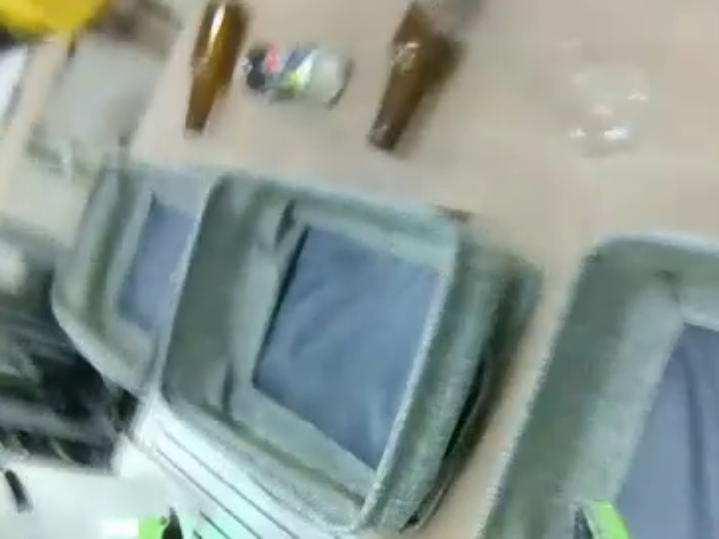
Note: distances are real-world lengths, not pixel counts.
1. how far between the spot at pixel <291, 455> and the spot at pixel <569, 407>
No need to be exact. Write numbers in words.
twenty-six centimetres
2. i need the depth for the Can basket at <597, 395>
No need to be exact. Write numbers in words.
forty-two centimetres
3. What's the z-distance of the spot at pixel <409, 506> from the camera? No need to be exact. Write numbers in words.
forty-five centimetres
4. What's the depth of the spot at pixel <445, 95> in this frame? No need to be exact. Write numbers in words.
sixty-two centimetres
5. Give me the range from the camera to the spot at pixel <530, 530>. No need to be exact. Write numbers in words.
forty centimetres
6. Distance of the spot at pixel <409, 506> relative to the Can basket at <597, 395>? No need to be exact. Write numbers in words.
fourteen centimetres
